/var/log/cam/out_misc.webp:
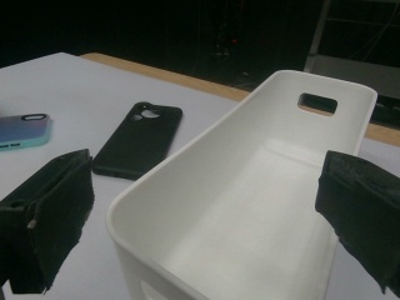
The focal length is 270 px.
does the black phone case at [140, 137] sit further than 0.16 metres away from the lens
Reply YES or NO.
YES
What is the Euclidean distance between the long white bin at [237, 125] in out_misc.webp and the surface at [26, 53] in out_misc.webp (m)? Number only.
1.287
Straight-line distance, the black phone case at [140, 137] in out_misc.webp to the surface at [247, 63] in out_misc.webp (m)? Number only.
1.989
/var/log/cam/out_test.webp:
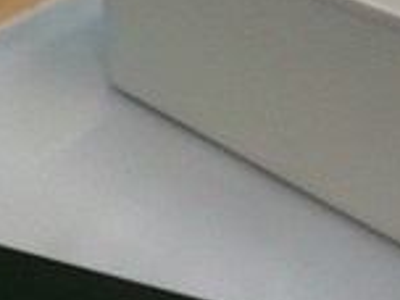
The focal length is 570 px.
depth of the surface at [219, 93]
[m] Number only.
0.262
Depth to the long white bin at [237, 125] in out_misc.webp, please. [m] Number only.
0.243
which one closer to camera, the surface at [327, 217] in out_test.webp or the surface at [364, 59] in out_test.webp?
surface at [364, 59] in out_test.webp
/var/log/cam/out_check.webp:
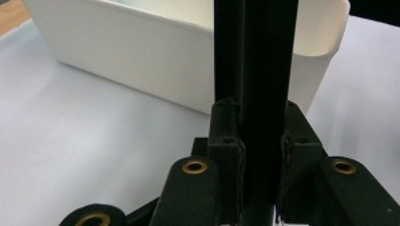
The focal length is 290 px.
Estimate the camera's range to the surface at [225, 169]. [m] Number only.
0.079
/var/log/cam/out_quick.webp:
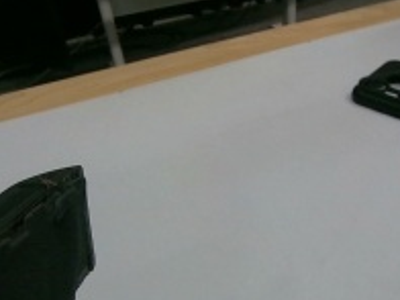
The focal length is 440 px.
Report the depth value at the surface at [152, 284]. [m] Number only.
0.236
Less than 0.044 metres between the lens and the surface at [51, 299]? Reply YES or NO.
NO
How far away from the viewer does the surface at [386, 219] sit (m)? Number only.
0.248
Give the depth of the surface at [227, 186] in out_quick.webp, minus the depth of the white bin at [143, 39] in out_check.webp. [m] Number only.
0.063
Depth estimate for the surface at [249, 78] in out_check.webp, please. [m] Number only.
0.071
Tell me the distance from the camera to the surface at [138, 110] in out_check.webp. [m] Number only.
0.275
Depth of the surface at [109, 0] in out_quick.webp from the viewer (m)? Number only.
1.659
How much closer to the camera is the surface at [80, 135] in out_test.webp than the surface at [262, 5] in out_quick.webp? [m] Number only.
2.076
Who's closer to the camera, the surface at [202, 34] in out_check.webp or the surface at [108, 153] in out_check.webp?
surface at [202, 34] in out_check.webp
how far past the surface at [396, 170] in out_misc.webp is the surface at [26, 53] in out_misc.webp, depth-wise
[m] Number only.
0.816
